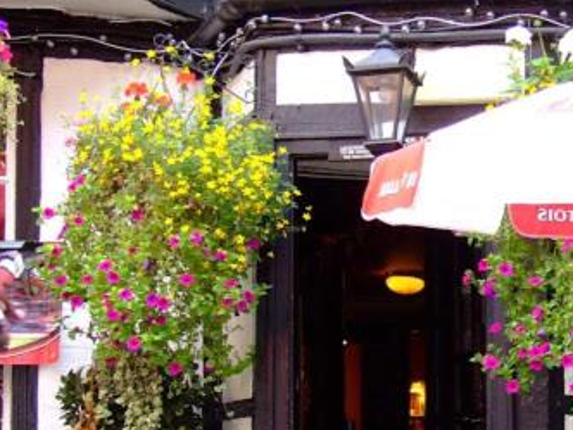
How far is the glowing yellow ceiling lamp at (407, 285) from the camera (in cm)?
1325.8
